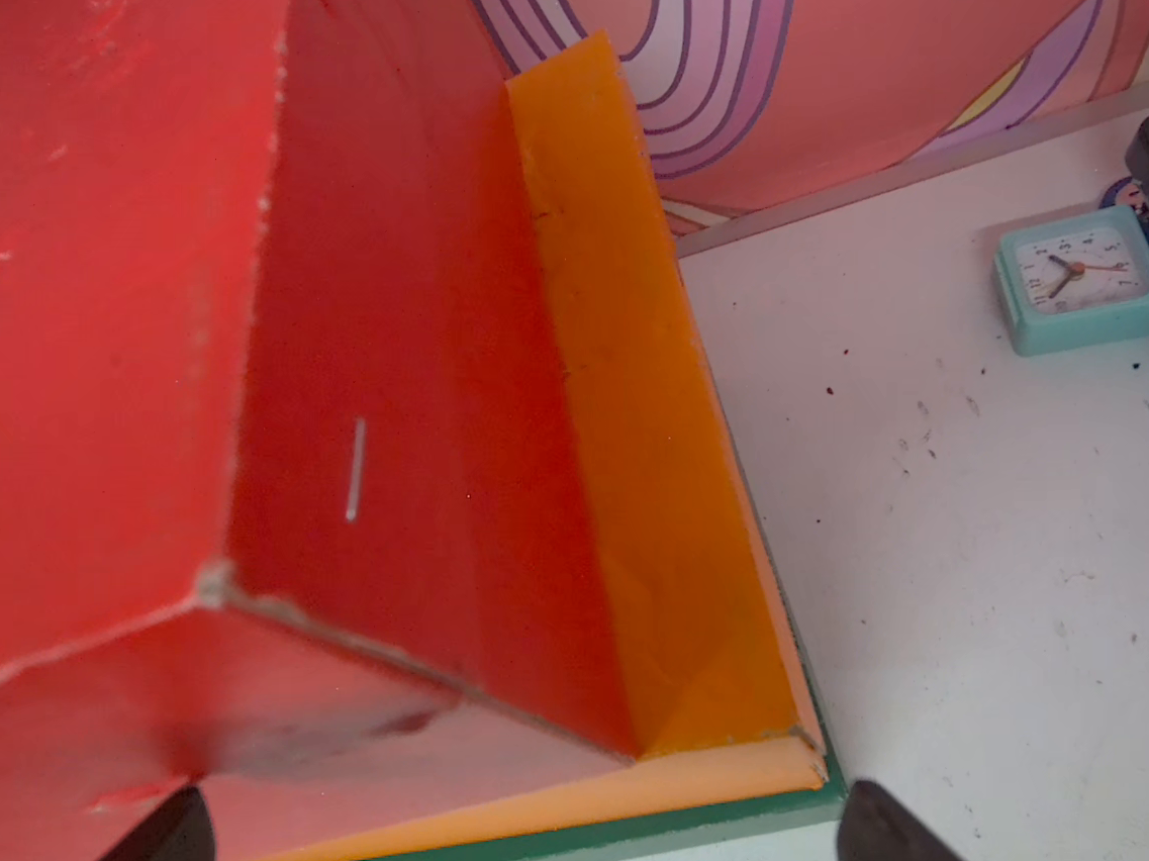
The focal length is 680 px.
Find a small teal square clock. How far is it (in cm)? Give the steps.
Position in the image: (1078, 277)
Endpoints: (1065, 219), (1096, 343)
Size in pixels = √((1096 − 1065)² + (343 − 219)²) = 128 px
Actual size ≈ 6.8 cm
Depth = focal length × actual size / size in pixels = 680 × 6.8 / 128 = 36.1 cm
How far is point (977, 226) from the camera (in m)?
0.430
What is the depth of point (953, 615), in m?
0.340
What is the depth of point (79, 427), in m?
0.080
